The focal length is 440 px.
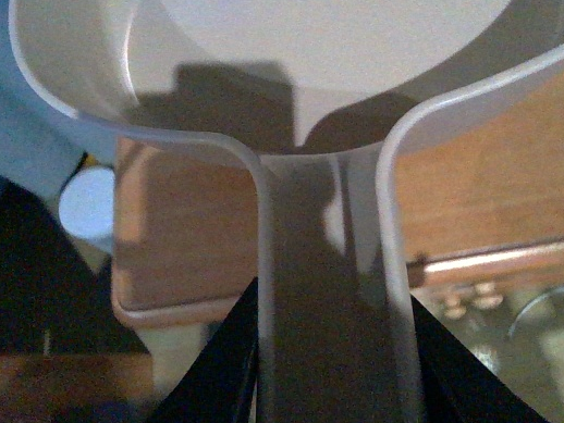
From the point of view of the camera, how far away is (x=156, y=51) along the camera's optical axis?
19.4 cm

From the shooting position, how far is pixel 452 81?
159 mm

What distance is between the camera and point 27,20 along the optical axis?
0.510 feet

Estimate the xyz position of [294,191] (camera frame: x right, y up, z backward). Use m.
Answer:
(0.003, 0.004, -0.098)

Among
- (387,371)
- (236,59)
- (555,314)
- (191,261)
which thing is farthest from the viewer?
(555,314)

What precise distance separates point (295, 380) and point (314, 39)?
0.467ft

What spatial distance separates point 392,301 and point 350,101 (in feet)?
0.352

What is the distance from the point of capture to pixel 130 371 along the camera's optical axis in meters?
0.676

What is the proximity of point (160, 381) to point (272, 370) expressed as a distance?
0.737 meters

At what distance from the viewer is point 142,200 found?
0.863 feet

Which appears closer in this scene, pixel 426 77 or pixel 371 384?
pixel 371 384

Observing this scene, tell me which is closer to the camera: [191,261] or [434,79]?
[434,79]

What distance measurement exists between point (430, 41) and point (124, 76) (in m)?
0.131

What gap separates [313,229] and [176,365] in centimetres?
72.1

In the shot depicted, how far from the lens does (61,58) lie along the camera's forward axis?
6.39 inches

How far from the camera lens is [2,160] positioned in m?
0.692

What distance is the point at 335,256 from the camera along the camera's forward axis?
90mm

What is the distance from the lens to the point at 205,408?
63 mm

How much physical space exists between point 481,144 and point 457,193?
0.104 feet

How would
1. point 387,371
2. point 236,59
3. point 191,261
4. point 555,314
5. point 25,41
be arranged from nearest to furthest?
point 387,371 → point 25,41 → point 236,59 → point 191,261 → point 555,314

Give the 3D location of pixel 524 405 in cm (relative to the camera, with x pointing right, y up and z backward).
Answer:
(3.6, -2.9, -6.5)

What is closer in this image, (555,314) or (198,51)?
(198,51)

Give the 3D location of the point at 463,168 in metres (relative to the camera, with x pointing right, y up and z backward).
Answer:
(0.097, 0.023, -0.230)
